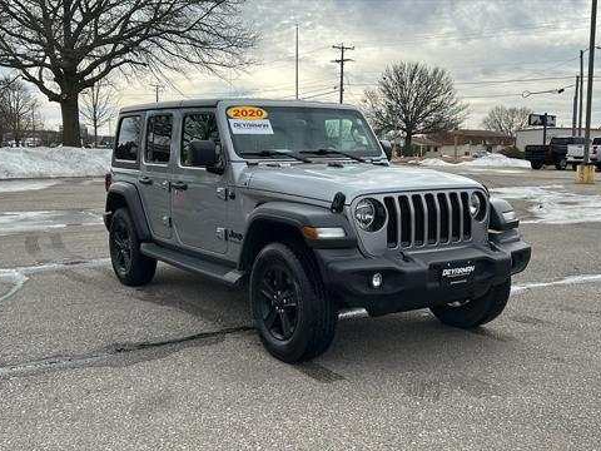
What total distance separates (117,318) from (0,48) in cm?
2557

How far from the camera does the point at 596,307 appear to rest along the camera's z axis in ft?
19.9

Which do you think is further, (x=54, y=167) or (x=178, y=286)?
(x=54, y=167)

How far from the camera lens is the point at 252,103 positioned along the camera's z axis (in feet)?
18.1

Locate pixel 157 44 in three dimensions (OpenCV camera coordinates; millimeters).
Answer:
(-6547, -8263, 29273)

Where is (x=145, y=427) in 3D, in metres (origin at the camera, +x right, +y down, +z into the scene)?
(-0.84, 1.10, 3.49)

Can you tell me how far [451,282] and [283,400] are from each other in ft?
4.35

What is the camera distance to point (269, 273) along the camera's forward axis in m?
4.59

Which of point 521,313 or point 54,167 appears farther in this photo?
point 54,167

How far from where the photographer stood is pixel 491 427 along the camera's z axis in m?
3.46

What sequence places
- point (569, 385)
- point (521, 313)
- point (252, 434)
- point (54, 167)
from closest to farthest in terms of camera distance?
point (252, 434) → point (569, 385) → point (521, 313) → point (54, 167)

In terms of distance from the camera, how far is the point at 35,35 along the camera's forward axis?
91.2ft

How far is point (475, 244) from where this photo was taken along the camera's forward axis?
14.9 feet

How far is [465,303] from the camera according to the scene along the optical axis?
5.22m

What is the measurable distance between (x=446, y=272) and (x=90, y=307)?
3.48 m

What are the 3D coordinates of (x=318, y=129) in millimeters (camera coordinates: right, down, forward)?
(159, -839, 5609)

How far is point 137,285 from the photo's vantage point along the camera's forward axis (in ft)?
22.3

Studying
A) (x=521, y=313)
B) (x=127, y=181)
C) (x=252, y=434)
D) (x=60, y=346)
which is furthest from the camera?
(x=127, y=181)

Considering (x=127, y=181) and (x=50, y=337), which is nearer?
(x=50, y=337)

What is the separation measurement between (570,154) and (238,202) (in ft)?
108

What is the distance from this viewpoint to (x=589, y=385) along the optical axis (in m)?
4.08

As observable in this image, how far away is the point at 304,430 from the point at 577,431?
1.46 meters

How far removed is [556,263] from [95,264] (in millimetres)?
5939
